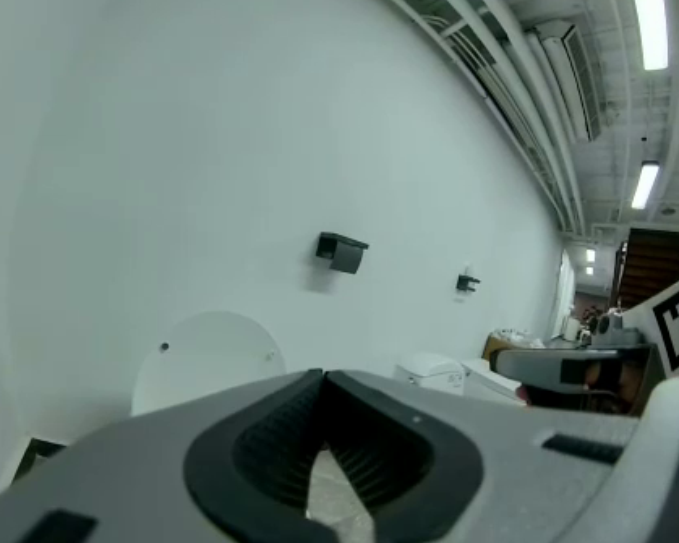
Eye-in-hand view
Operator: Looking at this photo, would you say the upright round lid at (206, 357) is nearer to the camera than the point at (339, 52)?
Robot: Yes.
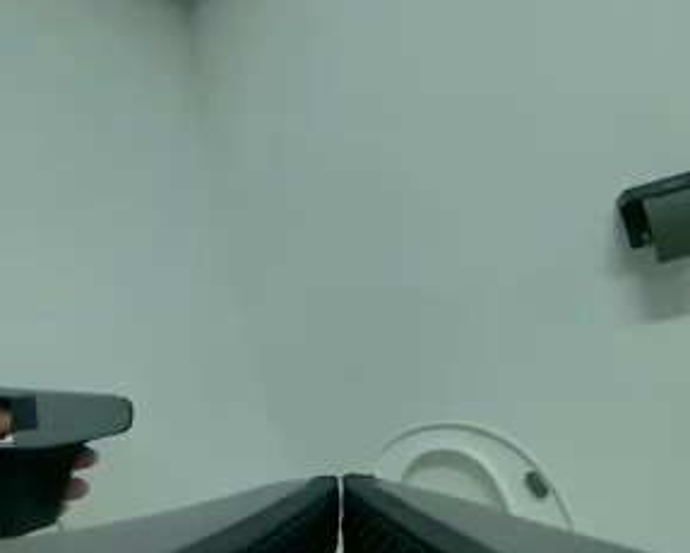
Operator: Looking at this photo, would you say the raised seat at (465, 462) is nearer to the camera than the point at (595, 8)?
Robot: Yes.
